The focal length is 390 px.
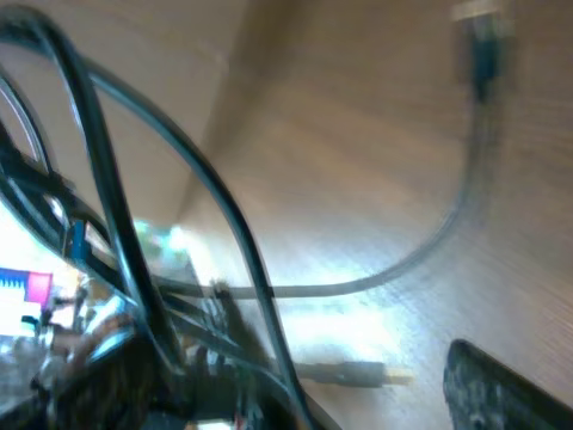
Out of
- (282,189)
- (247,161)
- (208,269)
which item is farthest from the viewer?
(208,269)

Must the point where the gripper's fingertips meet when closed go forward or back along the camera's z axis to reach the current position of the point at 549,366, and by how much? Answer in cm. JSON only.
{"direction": "forward", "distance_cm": 11.5}

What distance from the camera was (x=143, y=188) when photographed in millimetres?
888

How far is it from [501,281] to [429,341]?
71 millimetres

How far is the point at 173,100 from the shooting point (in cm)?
83.9

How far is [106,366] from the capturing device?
0.075 meters

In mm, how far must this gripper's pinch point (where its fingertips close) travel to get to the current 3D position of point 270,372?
379

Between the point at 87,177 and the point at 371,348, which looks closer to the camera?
the point at 371,348

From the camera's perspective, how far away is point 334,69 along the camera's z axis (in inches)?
18.06

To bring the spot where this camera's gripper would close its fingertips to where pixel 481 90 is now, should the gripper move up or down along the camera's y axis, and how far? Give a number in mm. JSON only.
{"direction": "up", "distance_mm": 128}

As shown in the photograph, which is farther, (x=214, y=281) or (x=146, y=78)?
(x=146, y=78)

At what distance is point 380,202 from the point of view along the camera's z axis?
35.0 cm

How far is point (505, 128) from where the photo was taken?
0.851ft

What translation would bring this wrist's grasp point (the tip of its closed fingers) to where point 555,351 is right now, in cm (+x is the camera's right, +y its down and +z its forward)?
(14.7, 4.2, 11.4)

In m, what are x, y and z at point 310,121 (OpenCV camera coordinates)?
(0.031, -0.117, 0.482)

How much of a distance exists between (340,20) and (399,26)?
11.5 cm

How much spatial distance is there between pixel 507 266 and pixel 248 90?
1.809 ft

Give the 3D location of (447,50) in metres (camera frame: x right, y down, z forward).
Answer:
(0.134, -0.137, 0.316)

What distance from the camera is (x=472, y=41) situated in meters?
0.297

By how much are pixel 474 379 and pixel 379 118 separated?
32.8 cm

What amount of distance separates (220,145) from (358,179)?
43.7 centimetres

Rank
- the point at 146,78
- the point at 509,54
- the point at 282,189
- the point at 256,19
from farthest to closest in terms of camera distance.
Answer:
1. the point at 146,78
2. the point at 256,19
3. the point at 282,189
4. the point at 509,54

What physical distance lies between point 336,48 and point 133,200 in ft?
1.997

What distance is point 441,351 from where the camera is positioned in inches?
10.61

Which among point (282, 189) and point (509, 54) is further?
point (282, 189)

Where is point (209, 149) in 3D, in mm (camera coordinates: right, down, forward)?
(-157, -134, 802)

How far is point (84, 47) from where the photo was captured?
2.414ft
